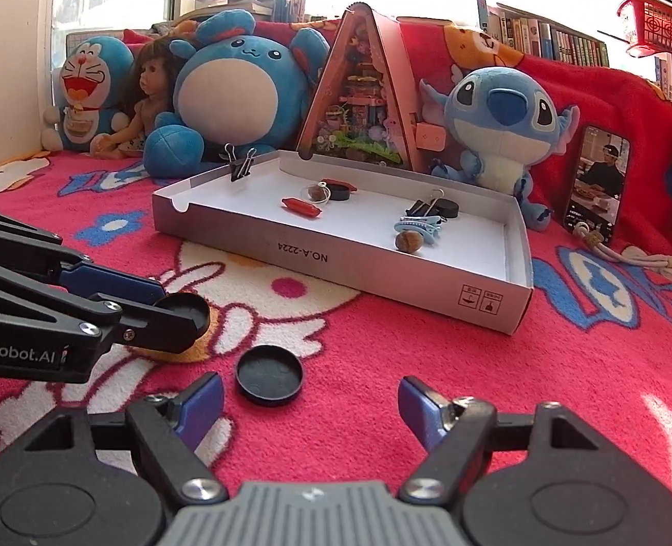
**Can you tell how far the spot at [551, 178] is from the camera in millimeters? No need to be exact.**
Close to 457 mm.

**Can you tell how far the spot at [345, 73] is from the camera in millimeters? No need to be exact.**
Close to 461 mm.

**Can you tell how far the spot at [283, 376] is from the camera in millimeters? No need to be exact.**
Close to 179 mm.

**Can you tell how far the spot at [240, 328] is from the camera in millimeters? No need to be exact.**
Close to 209 mm.

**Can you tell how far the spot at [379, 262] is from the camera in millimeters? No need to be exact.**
Close to 239 mm.

